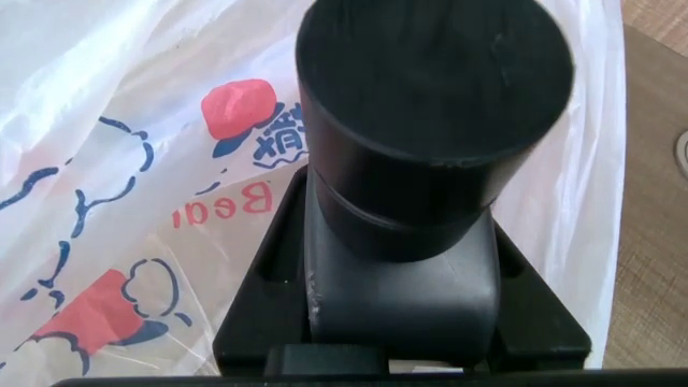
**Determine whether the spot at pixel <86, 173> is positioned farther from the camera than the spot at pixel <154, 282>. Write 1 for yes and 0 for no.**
0

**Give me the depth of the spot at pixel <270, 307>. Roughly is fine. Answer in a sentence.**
The spot at pixel <270, 307> lies at roughly 8 cm from the camera.

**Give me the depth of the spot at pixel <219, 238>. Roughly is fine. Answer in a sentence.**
The camera depth at the spot at pixel <219, 238> is 17 cm.

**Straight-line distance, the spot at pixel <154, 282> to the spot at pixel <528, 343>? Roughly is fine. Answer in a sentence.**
The 3D distance between the spot at pixel <154, 282> and the spot at pixel <528, 343> comes to 15 cm.

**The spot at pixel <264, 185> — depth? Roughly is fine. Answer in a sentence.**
In this image, the depth of the spot at pixel <264, 185> is roughly 18 cm.

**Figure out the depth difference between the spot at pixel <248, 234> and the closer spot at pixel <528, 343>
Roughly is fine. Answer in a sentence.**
Compared with the spot at pixel <528, 343>, the spot at pixel <248, 234> is farther from the lens by 11 cm.

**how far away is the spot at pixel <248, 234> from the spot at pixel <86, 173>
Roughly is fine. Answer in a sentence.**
The vector from the spot at pixel <86, 173> to the spot at pixel <248, 234> has a length of 9 cm.

